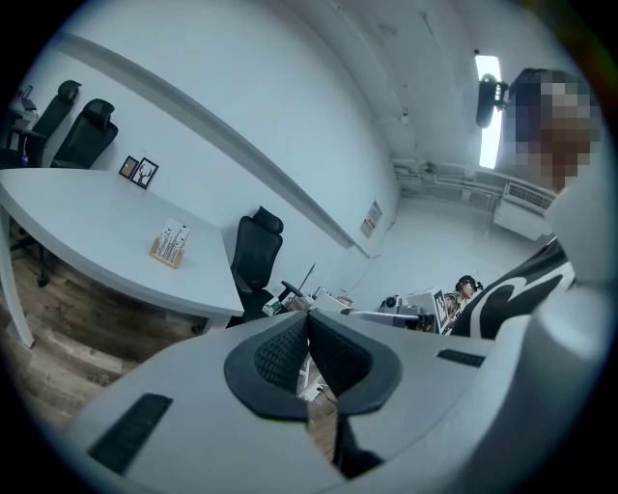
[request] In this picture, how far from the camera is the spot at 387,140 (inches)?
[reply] Looks like 69.3 in.
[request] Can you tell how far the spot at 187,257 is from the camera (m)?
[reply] Roughly 0.455 m.
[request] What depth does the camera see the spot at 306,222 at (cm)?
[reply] It's 161.5 cm away.
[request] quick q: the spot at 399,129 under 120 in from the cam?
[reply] yes
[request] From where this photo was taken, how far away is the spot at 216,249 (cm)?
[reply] The spot at 216,249 sits about 71.1 cm away.
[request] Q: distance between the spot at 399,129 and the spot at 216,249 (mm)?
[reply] Roughly 2459 mm.
